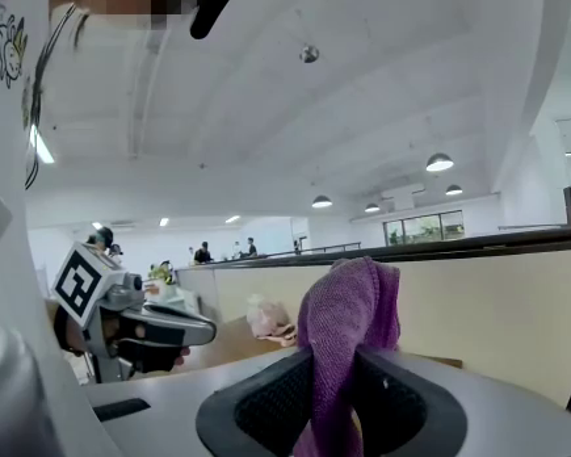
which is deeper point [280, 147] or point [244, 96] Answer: Point [280, 147].
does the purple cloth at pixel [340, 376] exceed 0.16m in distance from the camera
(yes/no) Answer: No.
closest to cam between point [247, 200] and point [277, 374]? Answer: Point [277, 374].
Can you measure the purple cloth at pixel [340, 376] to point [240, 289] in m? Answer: Around 1.10m.
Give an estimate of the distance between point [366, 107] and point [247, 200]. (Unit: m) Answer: Around 3.71m.
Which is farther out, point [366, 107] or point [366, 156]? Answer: Point [366, 156].
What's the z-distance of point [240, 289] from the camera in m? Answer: Around 1.11m.
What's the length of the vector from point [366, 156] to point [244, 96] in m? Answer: Around 3.03m.
